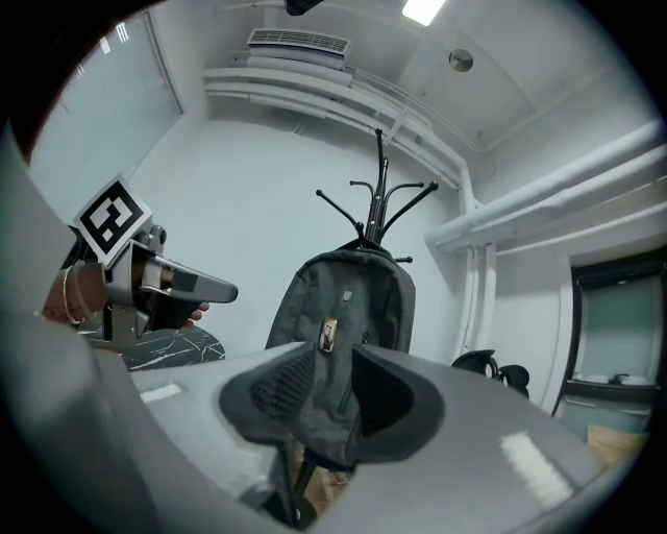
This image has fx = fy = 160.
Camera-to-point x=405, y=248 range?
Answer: roughly 4.5 feet
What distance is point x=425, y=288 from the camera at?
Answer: roughly 4.5 feet
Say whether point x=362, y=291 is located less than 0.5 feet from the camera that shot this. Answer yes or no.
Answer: no
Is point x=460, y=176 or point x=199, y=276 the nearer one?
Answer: point x=199, y=276
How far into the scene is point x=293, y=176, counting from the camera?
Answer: roughly 3.9 feet
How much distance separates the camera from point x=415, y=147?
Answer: roughly 4.0 feet
